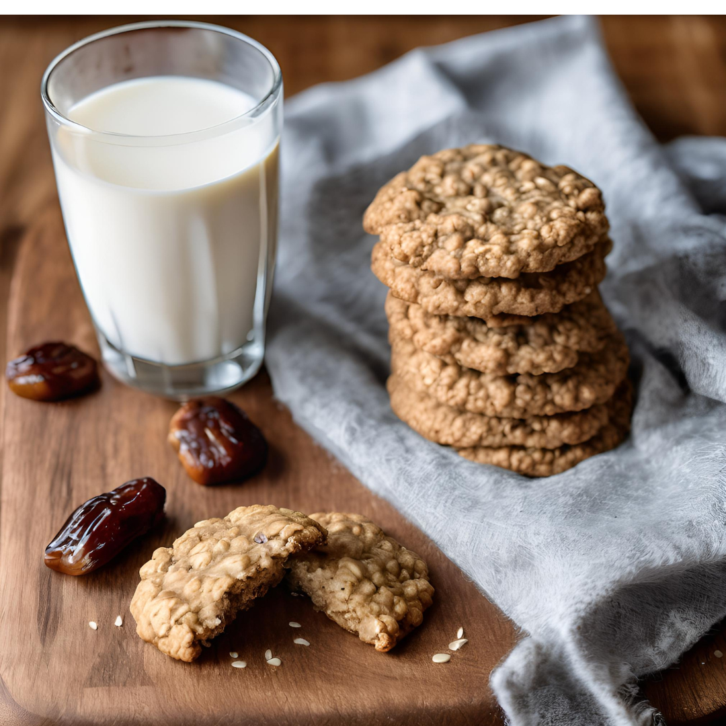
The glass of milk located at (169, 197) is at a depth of 0.399 meters.
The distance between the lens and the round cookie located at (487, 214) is 0.393 meters.
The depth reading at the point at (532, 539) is 0.384 meters.
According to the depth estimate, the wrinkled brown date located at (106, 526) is 0.387 meters from the camera.
